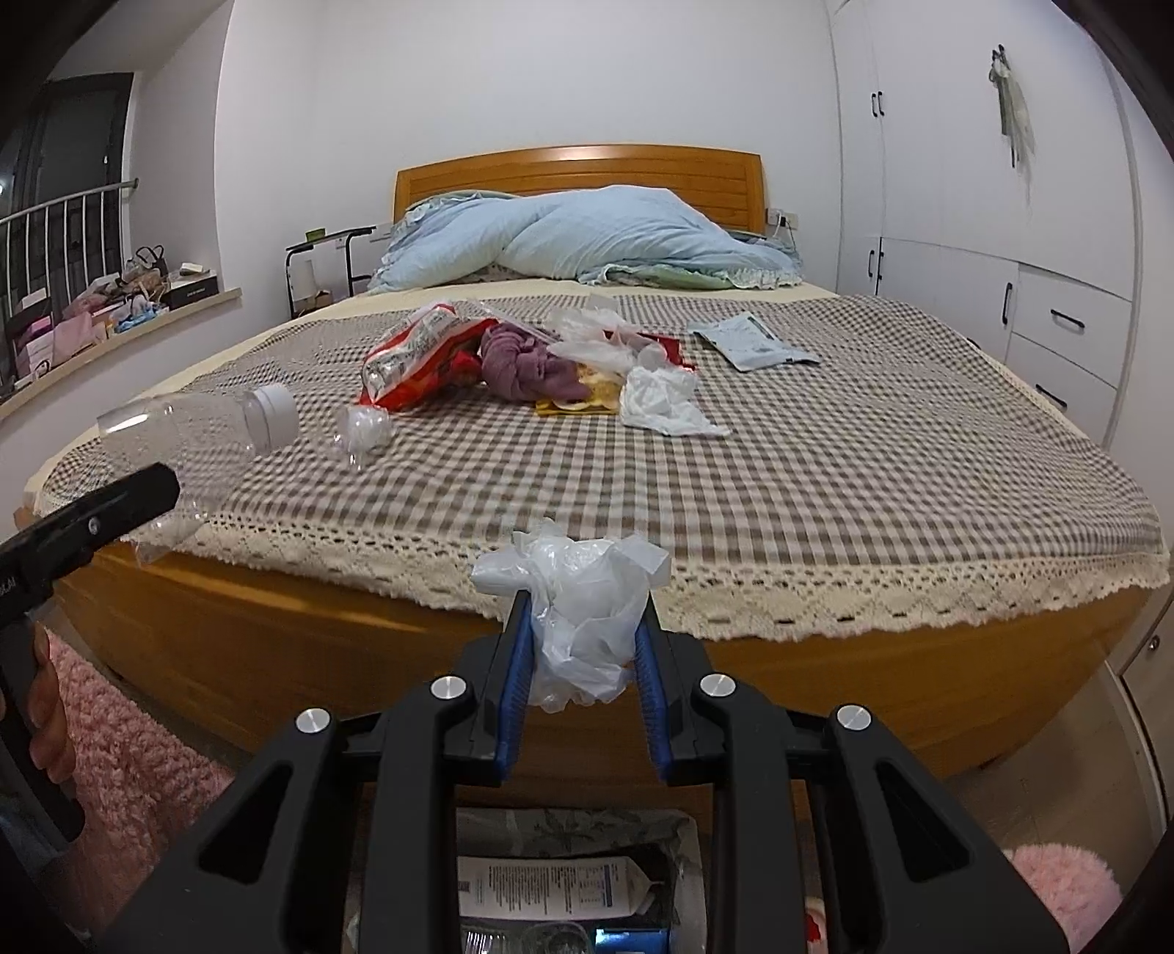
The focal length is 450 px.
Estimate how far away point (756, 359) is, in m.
0.452
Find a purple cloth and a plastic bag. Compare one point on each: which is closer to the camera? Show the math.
Purple cloth: at (519, 369), depth ≈ 35.4 cm
Plastic bag: at (588, 588), depth ≈ 11.0 cm
Depths: 11.0 < 35.4
Answer: plastic bag
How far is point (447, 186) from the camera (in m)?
1.738
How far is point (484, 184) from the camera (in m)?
1.732
